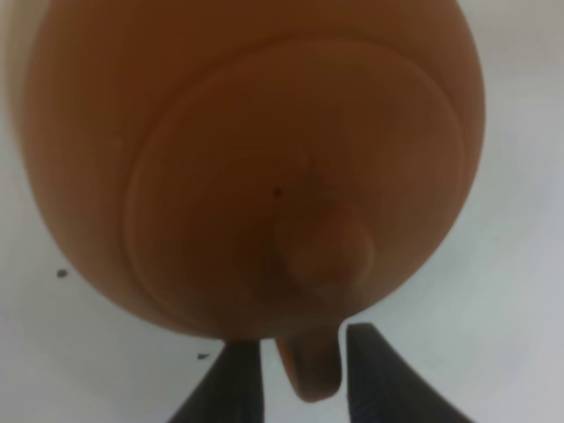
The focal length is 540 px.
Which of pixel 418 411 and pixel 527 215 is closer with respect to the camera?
pixel 418 411

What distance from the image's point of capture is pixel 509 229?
0.22 meters

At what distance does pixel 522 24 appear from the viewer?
6.62 inches

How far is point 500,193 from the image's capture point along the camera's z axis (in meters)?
0.20

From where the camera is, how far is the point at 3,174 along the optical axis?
0.490 ft

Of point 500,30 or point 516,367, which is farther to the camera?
point 516,367

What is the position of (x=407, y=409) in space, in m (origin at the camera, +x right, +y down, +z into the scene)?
(0.019, 0.030, 0.082)

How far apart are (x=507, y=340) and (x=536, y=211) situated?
7.1 cm

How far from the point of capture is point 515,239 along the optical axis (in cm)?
22.0

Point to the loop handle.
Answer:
(308, 365)

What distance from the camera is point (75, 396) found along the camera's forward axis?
0.20 m

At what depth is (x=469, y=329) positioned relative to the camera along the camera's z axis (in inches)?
9.53

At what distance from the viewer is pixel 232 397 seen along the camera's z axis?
86 mm

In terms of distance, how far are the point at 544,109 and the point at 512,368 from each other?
0.14 m

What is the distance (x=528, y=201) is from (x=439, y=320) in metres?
0.06

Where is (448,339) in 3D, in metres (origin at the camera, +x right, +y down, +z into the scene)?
(0.074, 0.057, 0.242)

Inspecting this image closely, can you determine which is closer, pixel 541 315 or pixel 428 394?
pixel 428 394
